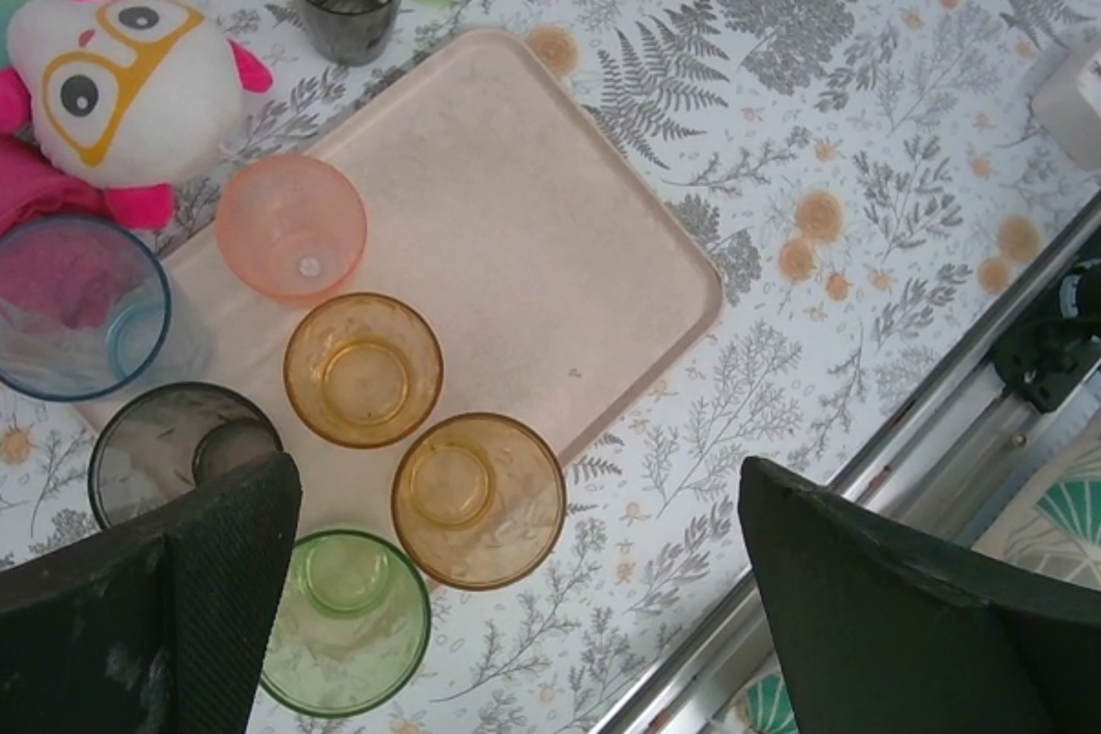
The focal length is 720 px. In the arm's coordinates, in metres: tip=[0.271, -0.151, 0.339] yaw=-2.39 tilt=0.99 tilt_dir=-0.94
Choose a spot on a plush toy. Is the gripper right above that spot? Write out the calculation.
Plush toy: pixel (128, 84)
Going straight down, the gripper lands at: (434, 463)
Offset right in the picture ≈ -0.170 m
Offset up in the picture ≈ 0.200 m
Picture right, in the arm's axes = (cos(yaw), sin(yaw)) = (cos(-2.39), sin(-2.39)) = (-0.731, -0.683)
Picture up, in the arm's axes = (-sin(yaw), cos(yaw)) = (0.683, -0.731)
Move = offset right * picture right + offset up * picture up = -0.170 * (-0.731, -0.683) + 0.200 * (0.683, -0.731) = (0.261, -0.030) m
Goal = tip + move = (0.271, -0.151) + (0.261, -0.030) = (0.532, -0.181) m
Length of the move = sqrt(0.261^2 + (-0.030)^2) = 0.263 m
Lined up (within 0.02 m)? 0.263 >= 0.02, so no
